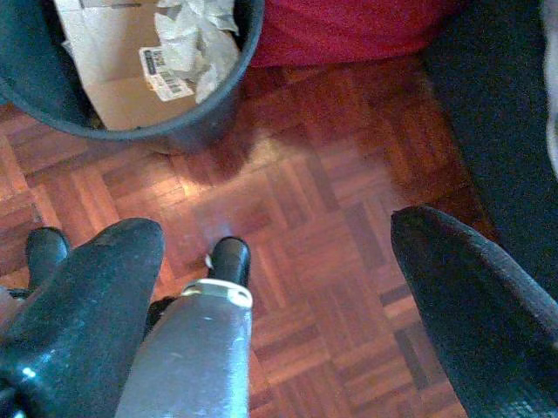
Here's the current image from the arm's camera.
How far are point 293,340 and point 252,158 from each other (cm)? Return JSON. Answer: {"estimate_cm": 34.5}
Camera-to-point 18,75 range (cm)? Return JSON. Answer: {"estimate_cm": 37.1}
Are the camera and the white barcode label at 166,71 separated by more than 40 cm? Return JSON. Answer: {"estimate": true}
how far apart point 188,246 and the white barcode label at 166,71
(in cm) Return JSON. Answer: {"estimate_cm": 30.0}
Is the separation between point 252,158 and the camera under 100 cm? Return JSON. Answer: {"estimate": true}
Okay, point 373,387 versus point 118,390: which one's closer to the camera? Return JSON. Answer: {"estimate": "point 118,390"}
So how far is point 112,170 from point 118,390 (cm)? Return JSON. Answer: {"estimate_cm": 61.5}
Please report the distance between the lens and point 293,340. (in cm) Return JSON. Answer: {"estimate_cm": 65.6}
